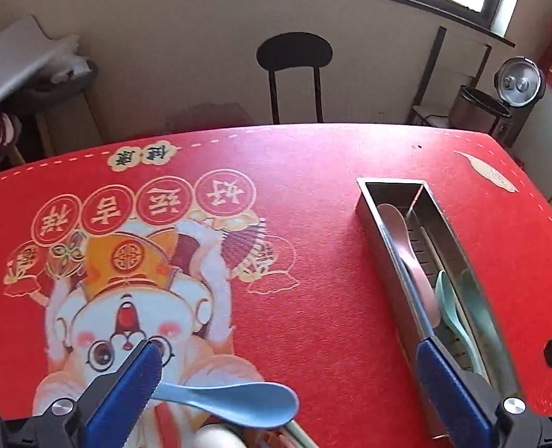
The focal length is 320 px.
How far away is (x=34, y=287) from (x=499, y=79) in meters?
1.769

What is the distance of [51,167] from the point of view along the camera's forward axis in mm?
388

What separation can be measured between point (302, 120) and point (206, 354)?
122.1 cm

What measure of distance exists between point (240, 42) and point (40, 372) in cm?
111.2

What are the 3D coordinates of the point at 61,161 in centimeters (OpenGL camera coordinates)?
(-32.6, 10.2, -39.7)

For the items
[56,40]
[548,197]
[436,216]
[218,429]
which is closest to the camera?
[218,429]

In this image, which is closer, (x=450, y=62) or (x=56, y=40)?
(x=56, y=40)

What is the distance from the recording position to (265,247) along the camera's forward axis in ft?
1.069

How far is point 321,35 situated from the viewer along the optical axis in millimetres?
1034

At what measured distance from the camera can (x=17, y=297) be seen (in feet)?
0.820

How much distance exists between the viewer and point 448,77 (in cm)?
126.9

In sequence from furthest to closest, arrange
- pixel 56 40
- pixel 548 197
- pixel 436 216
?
1. pixel 548 197
2. pixel 56 40
3. pixel 436 216

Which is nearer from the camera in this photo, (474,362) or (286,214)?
(474,362)

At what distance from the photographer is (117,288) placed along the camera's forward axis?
276mm

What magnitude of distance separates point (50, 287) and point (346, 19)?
1.217 meters

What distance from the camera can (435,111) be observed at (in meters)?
1.361

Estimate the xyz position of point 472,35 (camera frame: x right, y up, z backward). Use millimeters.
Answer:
(912, 924, -1090)

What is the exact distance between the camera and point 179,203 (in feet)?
1.170

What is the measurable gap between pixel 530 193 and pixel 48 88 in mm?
1191

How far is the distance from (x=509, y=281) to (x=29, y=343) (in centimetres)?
55.5

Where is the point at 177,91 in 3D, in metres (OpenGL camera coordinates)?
(-0.364, 0.499, -1.067)

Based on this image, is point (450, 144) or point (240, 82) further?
point (240, 82)

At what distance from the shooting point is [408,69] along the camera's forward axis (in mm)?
1213
